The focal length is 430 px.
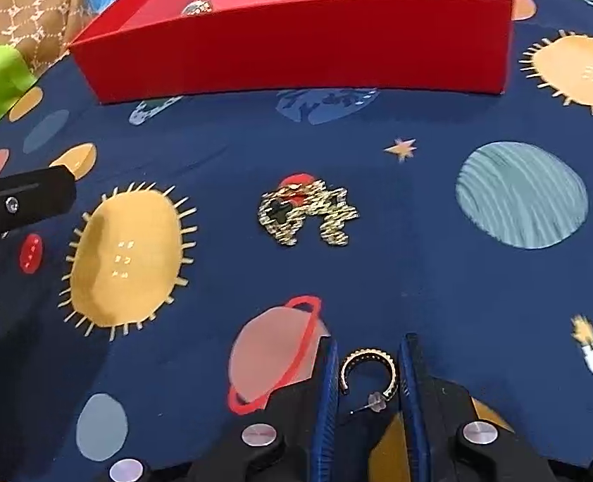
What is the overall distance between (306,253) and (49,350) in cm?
11.8

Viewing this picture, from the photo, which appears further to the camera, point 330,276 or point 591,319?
point 330,276

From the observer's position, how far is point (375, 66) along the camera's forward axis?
181 mm

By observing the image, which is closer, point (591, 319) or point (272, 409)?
point (272, 409)

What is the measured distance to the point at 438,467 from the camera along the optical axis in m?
0.066

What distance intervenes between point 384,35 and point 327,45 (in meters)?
0.026

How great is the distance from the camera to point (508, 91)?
0.570ft

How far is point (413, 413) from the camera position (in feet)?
0.270

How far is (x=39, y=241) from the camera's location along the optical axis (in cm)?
19.8

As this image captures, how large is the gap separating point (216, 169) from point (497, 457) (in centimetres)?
16.0

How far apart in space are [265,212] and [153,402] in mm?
82

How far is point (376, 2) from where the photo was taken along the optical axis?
0.153 meters

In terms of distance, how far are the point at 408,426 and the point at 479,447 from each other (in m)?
0.023

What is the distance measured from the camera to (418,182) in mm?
158

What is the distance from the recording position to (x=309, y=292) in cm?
14.6

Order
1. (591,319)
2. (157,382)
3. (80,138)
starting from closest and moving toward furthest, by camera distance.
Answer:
(591,319) < (157,382) < (80,138)

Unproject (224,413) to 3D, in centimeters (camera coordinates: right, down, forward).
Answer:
(-2.4, 5.4, 13.0)

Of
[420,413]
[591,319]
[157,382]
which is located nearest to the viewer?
[420,413]

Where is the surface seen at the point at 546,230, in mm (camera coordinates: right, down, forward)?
(86, -4, 134)

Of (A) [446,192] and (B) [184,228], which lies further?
(B) [184,228]

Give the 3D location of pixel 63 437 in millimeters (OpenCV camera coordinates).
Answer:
(-92, 73, 137)

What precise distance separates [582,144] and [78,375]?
224 millimetres

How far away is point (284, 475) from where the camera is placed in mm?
69
